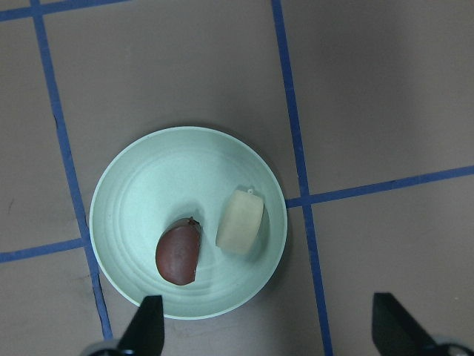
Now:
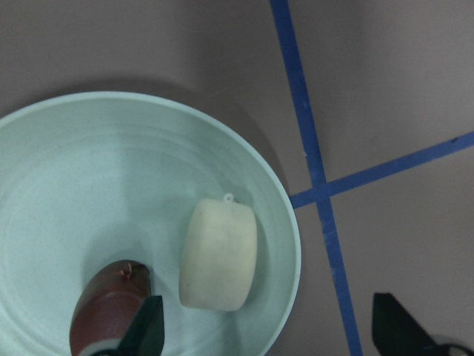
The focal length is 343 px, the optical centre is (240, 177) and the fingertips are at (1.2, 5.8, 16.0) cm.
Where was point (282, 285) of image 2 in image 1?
[274, 248]
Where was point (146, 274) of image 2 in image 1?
[199, 227]
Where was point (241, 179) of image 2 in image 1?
[259, 183]
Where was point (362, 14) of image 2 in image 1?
[337, 101]
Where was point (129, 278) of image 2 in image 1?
[192, 224]
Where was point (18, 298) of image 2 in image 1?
[129, 232]
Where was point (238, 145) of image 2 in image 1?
[260, 163]
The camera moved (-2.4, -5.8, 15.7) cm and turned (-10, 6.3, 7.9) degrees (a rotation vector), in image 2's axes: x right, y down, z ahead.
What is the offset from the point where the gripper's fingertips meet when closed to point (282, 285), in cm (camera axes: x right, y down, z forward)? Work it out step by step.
Match in image 1: (274, 248)
Lens distortion: small
Without the rotation = (274, 248) rotated by (10, -6.3, -7.9) degrees = (241, 184)
Parallax in y = 184 - 285 = -101 px
Pixels from centre = 184 - 177 = 7 px
Depth = (focal length × move down - pixels from centre × move ahead) / parallax = (343 × (-5.8) - 7 × 15.7) / (-101) = (-1989.4 - 109.9) / (-101) = -2099.3 / (-101) = 20.8 cm
Right of the camera = (x - centre x) × depth / focal length = (282 - 240) × 20.8 / 343 = 2.5 cm
Down from the camera = (y - centre y) × depth / focal length = (285 - 177) × 20.8 / 343 = 6.5 cm
Offset = (right, down, depth) - fingertips = (2.5, 6.5, 20.8) - (1.2, 5.8, 16.0) = (1.3, 0.7, 4.8) cm
Between the fingers? no
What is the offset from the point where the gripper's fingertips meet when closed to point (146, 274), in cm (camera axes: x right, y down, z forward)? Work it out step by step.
Match in image 1: (199, 227)
Lens distortion: small
Without the rotation = (199, 227) rotated by (10, -6.3, -7.9) degrees = (164, 175)
Parallax in y = 175 - 274 = -99 px
Pixels from centre = 175 - 177 = -2 px
Depth = (focal length × move down - pixels from centre × move ahead) / parallax = (343 × (-5.8) - (-2) × 15.7) / (-99) = (-1989.4 - (-31.4)) / (-99) = -1958 / (-99) = 19.8 cm
Right of the camera = (x - centre x) × depth / focal length = (146 - 240) × 19.8 / 343 = -5.4 cm
Down from the camera = (y - centre y) × depth / focal length = (274 - 177) × 19.8 / 343 = 5.6 cm
Offset = (right, down, depth) - fingertips = (-5.4, 5.6, 19.8) - (1.2, 5.8, 16.0) = (-6.6, -0.2, 3.8) cm
Between the fingers? no
